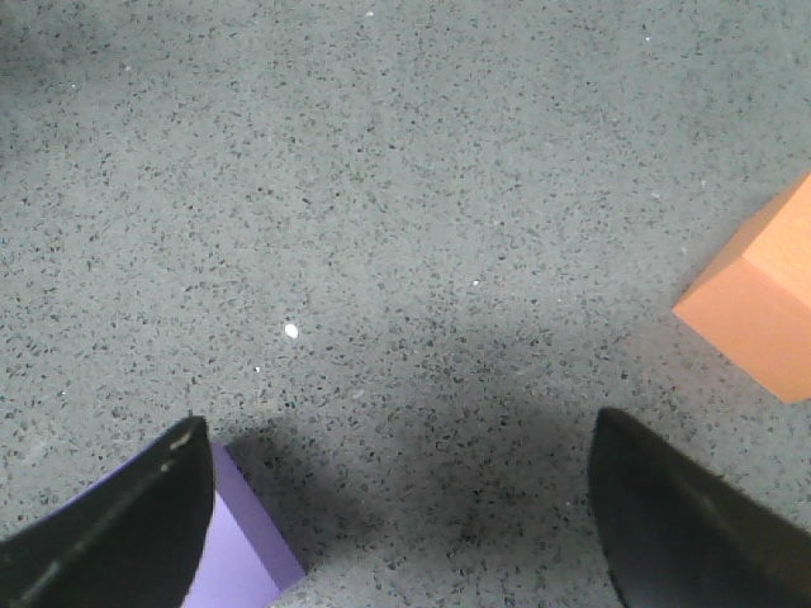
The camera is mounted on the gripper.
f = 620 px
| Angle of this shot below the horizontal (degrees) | 71 |
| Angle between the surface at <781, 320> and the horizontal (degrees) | 89 |
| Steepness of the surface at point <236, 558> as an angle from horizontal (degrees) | 1 |
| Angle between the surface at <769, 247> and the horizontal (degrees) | 6 |
